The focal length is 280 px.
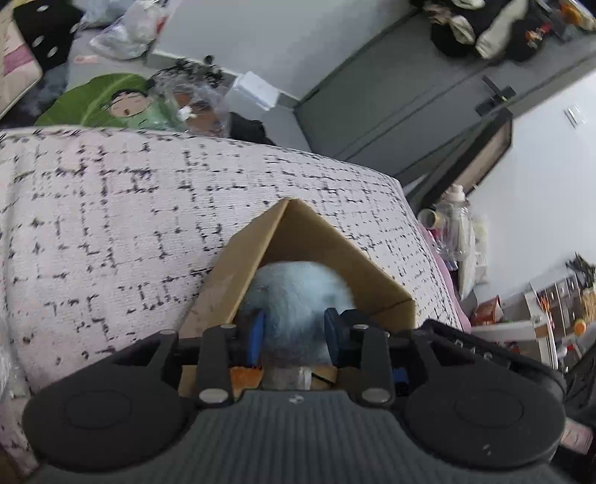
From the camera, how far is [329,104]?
1.36 m

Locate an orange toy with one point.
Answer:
[244,376]

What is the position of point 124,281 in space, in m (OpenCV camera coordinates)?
(-0.127, 0.024, 0.177)

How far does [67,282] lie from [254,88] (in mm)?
1162

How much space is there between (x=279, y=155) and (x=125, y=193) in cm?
21.7

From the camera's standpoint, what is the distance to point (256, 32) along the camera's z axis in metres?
0.95

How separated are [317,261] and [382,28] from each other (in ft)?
4.87

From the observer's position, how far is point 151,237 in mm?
204

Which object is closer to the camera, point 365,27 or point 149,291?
point 149,291

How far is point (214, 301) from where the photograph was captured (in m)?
0.16

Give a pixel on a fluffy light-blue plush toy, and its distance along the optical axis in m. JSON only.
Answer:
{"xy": [294, 294], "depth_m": 0.137}

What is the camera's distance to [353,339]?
10.2 cm

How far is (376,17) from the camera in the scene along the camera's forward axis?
975 mm

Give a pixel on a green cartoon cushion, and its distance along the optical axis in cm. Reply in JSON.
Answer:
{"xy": [108, 104], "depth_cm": 67.4}

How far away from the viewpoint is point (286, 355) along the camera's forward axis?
0.13 metres

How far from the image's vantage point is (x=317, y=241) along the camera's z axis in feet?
0.73

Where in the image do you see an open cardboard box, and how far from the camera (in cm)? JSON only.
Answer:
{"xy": [328, 238], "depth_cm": 21.9}

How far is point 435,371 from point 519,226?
1119 mm

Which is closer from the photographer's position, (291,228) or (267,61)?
(291,228)

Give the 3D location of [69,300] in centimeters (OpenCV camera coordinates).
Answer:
(-15.6, 3.5, 14.1)

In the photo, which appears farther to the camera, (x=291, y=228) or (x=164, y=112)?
(x=164, y=112)
